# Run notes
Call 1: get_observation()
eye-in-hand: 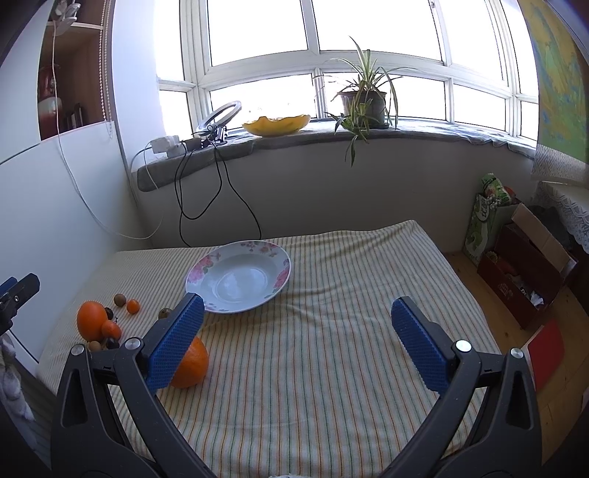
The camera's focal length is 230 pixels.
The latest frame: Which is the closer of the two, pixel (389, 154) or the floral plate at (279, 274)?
The floral plate at (279, 274).
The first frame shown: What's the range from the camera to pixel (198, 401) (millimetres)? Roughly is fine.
186mm.
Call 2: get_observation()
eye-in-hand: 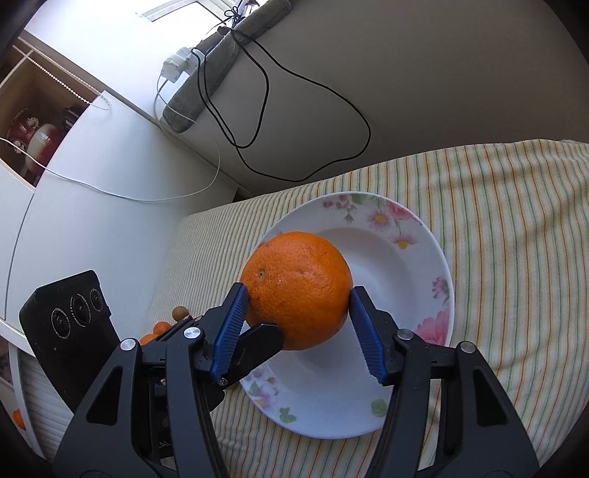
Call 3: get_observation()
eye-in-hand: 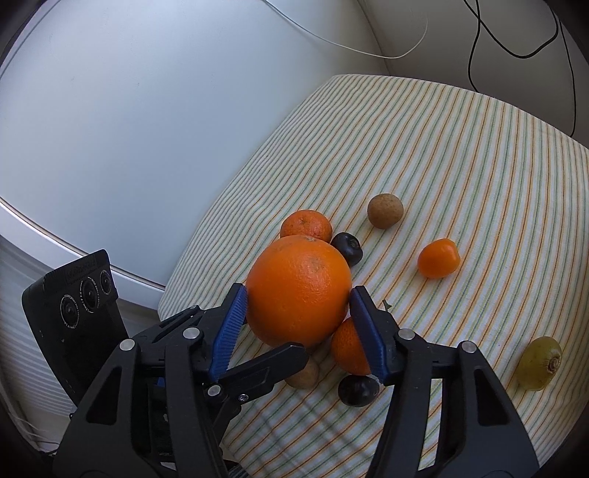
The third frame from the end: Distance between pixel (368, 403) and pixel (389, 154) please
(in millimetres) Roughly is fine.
575mm.
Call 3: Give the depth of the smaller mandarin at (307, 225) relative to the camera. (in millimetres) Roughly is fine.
155mm.
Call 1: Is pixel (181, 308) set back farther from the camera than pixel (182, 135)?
No.
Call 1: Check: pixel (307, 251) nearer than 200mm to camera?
No.
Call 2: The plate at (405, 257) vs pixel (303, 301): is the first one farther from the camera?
Yes.
